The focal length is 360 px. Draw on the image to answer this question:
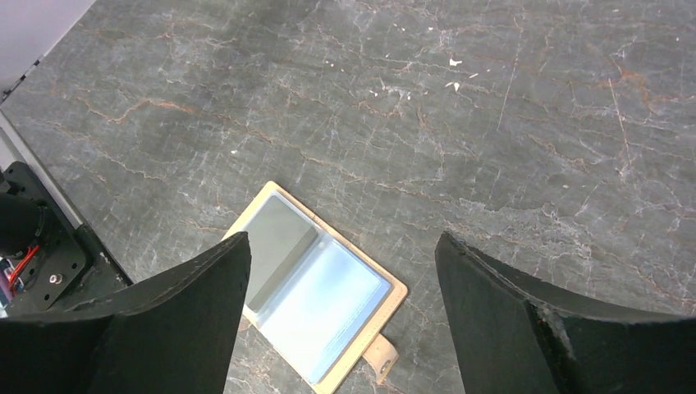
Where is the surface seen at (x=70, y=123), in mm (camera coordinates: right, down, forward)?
(-345, -94, 441)

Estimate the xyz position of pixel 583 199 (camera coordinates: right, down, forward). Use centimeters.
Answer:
(17.4, 0.1, 25.9)

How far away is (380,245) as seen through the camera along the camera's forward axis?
0.949 ft

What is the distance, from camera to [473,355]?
4.16 inches

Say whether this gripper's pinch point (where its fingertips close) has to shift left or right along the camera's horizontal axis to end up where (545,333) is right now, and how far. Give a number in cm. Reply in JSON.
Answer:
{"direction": "right", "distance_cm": 4.0}

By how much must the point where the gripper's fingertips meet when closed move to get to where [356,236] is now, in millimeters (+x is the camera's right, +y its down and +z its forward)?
(10, 15, 147)

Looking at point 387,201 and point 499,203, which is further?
point 387,201

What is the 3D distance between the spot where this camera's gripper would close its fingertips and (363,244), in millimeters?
146

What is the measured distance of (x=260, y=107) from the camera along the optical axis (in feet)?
1.200

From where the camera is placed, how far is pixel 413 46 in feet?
1.108

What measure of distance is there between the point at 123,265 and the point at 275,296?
17.7 cm

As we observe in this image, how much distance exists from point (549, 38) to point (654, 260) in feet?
0.638

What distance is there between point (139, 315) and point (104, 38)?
0.549 meters

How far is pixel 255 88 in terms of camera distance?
1.231 feet

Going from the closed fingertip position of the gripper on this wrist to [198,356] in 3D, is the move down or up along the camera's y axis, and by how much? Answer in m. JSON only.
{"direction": "down", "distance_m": 0.026}

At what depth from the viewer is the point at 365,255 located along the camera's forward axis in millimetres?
288

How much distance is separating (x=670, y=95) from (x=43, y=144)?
2.129ft

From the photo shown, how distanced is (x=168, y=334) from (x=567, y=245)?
0.865 ft

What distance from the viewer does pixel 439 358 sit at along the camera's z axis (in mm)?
253

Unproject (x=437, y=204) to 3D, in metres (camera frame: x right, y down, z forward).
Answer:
(0.073, 0.005, 0.287)

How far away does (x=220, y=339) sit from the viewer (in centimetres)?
11.2

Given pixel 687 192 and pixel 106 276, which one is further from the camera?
pixel 106 276

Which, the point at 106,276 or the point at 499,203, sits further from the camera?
the point at 106,276

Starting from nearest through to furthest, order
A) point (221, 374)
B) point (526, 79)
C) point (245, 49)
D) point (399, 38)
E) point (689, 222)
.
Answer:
point (221, 374), point (689, 222), point (526, 79), point (399, 38), point (245, 49)

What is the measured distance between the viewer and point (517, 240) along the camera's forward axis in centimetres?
26.2

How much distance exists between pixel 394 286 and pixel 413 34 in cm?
23.7

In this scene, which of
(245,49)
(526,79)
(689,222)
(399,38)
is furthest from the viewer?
(245,49)
